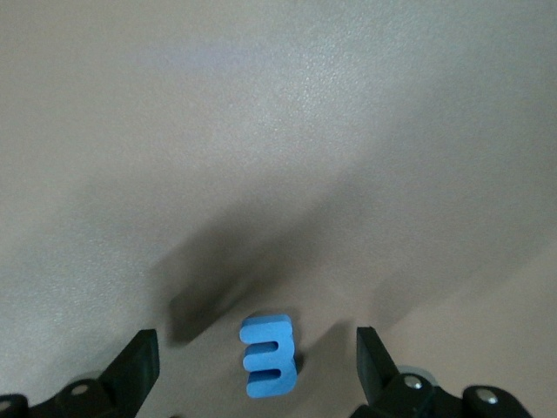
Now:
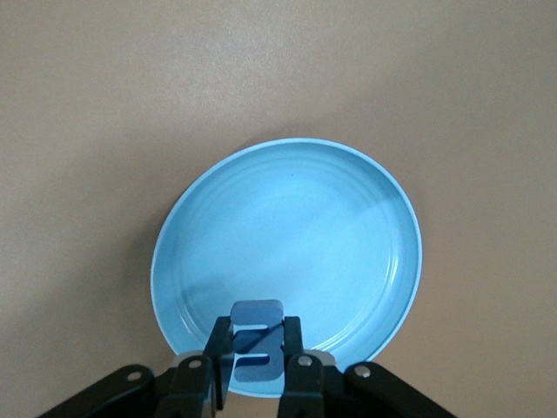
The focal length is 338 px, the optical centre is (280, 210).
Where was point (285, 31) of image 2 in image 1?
out of view
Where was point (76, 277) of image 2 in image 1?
[517, 106]
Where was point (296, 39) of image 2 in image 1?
out of view
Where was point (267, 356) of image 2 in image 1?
moved
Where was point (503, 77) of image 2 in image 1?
out of view
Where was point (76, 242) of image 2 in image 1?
[524, 49]
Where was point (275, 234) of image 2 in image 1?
out of view
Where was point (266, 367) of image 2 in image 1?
moved
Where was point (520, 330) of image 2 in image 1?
out of view
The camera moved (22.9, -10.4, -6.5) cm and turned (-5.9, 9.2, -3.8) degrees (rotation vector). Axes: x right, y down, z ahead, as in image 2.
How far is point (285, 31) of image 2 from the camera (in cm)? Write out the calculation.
Match in image 1: out of view, so can't triangulate
Depth: about 22.1 cm
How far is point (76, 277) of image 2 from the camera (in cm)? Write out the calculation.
Match in image 1: (517, 106)
Lens distortion: small
With the camera's turn undone = (517, 106) rotated by (5.9, -9.2, 3.8) degrees = (457, 92)
Parallax in x = 457 - 76 = 381 px
Pixels from centre = 457 - 280 = 177 px
Depth = (focal length * move right - pixels from centre * move ahead) / parallax = (338 * 22.9 - 177 * (-6.5)) / 381 = (7740.2 - (-1150.5)) / 381 = 8890.7 / 381 = 23.3 cm
